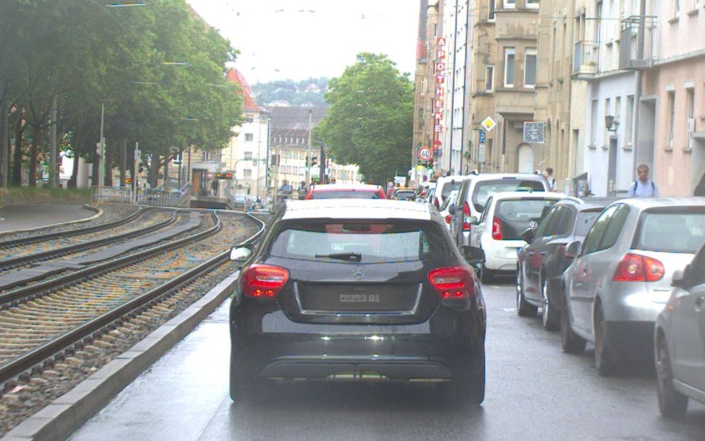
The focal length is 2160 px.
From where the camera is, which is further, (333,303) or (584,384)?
(584,384)

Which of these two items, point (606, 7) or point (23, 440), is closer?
point (23, 440)

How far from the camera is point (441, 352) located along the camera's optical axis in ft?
46.2

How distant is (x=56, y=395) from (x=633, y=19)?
44.2 m

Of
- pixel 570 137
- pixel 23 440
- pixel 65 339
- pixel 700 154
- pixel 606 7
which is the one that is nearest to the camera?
pixel 23 440

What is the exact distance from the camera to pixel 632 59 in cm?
5623

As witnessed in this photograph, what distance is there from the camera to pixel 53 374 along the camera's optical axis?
1703 centimetres

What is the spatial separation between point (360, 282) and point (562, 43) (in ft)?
205

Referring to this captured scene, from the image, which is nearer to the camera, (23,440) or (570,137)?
(23,440)

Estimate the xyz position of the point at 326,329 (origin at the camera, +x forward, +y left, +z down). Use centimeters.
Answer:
(1409, 17, 71)

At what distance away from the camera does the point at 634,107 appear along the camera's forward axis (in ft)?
182

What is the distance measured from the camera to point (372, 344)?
552 inches

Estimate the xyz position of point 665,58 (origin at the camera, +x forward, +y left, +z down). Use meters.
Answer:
(47.65, -6.92, -3.55)

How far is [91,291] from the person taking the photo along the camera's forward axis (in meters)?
29.3

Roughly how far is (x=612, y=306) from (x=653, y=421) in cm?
353

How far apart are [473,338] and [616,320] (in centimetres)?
344

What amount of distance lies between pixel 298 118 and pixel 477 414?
2.26m

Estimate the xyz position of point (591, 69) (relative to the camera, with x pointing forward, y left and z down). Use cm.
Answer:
(6718, -747, -467)

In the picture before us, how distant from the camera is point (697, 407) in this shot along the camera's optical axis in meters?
14.5

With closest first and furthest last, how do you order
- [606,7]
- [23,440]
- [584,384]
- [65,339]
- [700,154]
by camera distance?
[23,440]
[584,384]
[65,339]
[700,154]
[606,7]

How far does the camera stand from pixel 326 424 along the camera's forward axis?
46.3 feet

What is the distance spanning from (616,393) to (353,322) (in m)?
3.22

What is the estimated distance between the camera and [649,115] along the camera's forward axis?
2101 inches
